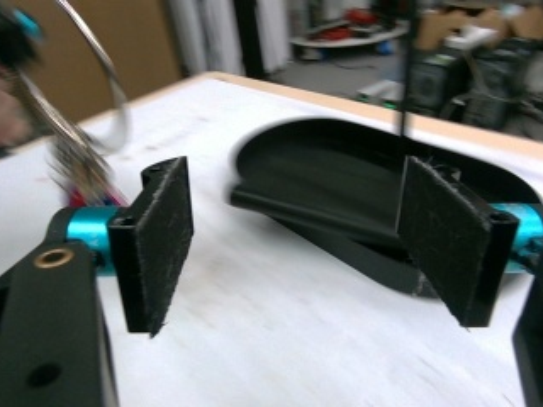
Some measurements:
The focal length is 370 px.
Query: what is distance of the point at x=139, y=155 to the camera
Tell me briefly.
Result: Maybe 0.501 m.
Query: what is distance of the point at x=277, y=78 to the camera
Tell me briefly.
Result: Maybe 2.771 m.
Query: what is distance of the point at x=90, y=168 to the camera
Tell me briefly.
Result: Maybe 0.229 m.
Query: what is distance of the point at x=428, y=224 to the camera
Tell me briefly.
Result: Maybe 0.095 m.
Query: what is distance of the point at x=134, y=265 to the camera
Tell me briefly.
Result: Maybe 0.075 m.
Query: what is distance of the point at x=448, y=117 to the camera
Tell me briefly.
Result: Maybe 1.647 m.
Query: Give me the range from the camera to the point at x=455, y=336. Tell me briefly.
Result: It's 0.232 m away.
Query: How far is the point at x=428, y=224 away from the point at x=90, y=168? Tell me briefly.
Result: Looks like 0.205 m.
